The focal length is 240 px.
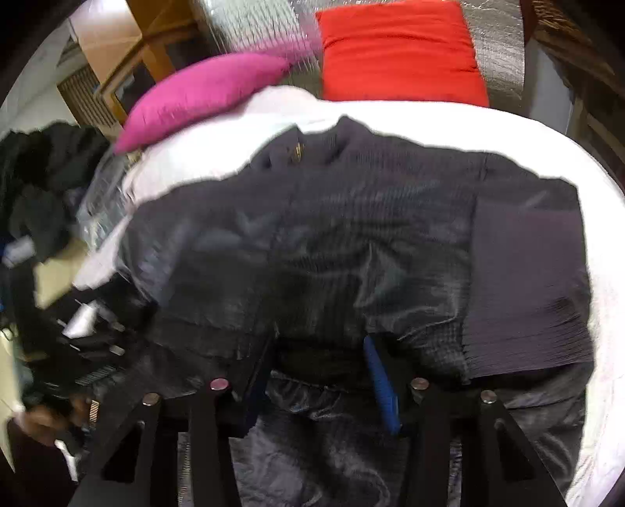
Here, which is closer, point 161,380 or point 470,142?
point 161,380

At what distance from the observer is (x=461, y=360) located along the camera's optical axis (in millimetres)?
96

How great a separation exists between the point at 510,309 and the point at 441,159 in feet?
0.525

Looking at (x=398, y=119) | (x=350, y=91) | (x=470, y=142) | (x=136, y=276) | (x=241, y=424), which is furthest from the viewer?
(x=350, y=91)

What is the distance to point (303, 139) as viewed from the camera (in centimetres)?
27.9

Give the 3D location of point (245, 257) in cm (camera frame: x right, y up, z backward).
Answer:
(-4.6, 1.1, -15.2)

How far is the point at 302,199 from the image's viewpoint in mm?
160

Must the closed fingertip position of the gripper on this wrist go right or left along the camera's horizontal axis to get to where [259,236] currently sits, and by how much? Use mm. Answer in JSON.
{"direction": "left", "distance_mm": 38}

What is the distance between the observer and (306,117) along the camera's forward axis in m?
0.339

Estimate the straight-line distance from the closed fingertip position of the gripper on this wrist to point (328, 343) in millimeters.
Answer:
7

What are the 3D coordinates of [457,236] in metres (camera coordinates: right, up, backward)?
(0.078, 0.020, -0.115)

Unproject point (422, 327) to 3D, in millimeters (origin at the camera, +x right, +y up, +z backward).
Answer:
(52, -26, -108)

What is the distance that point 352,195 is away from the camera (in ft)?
0.479

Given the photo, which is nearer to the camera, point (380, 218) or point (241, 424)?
point (241, 424)

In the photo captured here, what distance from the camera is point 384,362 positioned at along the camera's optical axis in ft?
0.300

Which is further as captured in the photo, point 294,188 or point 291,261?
point 294,188

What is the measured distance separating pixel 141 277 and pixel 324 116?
0.361m

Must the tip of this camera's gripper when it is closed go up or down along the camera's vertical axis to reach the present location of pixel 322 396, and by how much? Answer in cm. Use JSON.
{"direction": "down", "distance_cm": 2.5}

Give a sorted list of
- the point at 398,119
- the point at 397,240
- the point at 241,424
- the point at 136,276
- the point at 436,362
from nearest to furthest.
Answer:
the point at 241,424, the point at 436,362, the point at 397,240, the point at 136,276, the point at 398,119

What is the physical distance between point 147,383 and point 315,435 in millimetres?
136

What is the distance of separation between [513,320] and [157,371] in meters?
0.235

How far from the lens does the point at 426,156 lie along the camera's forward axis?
0.194 m

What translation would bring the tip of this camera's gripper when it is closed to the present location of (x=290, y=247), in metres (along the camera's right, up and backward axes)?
(-0.017, 0.052, -0.013)

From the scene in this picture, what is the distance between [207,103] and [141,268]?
0.291 meters

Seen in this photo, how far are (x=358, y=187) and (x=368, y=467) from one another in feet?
0.535

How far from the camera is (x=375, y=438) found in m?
0.096

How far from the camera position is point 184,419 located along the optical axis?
61 millimetres
